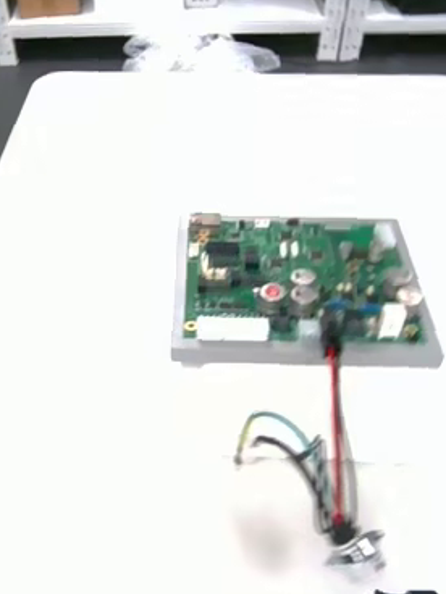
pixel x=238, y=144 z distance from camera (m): 0.95
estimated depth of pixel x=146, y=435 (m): 0.57
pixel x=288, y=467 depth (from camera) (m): 0.56
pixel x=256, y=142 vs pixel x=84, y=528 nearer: pixel x=84, y=528
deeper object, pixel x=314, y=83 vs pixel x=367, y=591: pixel x=314, y=83
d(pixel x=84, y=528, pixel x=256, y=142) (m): 0.64
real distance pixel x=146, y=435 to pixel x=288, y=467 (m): 0.13
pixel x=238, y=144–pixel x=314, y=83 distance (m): 0.25
